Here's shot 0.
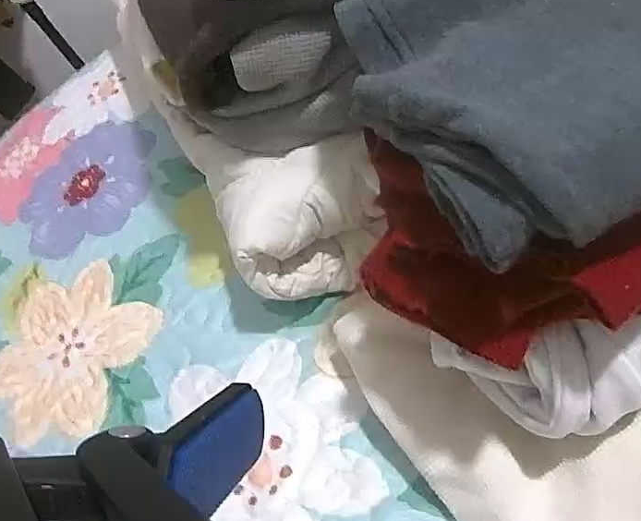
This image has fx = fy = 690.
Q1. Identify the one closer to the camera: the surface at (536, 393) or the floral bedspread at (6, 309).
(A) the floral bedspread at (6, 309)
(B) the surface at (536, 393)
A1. B

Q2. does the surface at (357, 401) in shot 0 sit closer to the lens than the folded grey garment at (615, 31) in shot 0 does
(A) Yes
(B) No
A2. B

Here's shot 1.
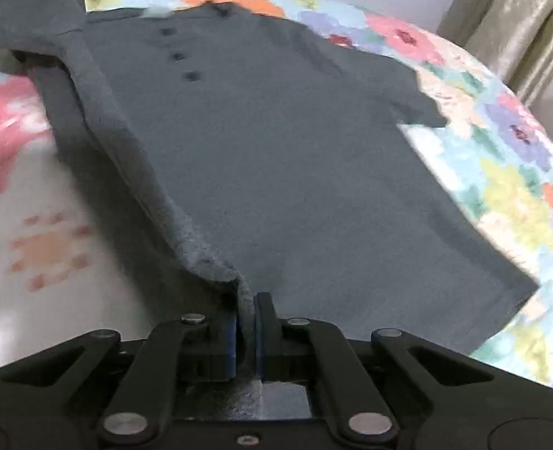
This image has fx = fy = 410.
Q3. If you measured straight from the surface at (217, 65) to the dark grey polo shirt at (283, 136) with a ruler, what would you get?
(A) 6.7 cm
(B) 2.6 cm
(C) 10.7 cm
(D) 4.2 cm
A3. C

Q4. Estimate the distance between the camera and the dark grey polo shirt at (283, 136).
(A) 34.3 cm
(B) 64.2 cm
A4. A

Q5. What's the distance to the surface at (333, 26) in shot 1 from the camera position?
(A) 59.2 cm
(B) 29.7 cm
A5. A

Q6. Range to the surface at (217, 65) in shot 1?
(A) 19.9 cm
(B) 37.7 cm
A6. B

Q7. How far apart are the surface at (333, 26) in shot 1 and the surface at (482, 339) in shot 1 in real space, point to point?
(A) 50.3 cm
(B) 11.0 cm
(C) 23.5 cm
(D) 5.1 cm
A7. A

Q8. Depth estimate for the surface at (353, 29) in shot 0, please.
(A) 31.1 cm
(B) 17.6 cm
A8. A

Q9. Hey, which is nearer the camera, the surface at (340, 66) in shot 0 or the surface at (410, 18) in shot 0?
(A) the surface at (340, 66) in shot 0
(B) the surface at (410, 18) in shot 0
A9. B

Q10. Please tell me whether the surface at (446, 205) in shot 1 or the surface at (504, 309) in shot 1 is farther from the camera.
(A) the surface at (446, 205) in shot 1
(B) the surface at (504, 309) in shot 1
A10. A

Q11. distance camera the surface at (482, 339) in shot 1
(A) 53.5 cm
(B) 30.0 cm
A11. B

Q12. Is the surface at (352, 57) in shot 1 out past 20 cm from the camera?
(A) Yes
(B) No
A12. A

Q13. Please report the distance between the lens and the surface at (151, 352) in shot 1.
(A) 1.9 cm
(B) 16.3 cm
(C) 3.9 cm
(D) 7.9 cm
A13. D

